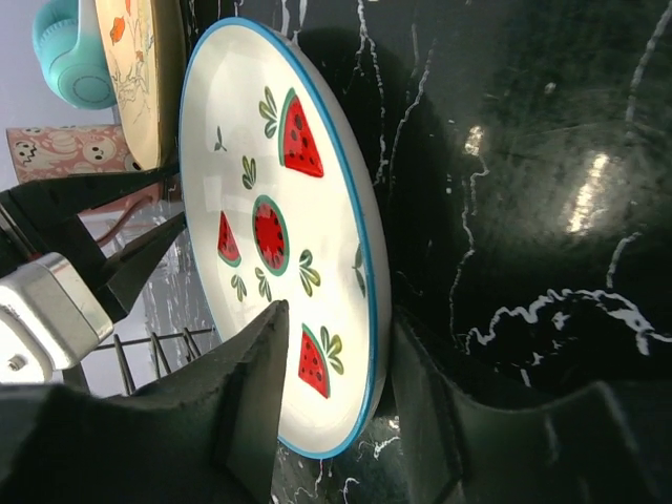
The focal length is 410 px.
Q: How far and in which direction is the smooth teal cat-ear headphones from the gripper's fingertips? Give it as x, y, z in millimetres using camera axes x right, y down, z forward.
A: (-260, -234, 240)
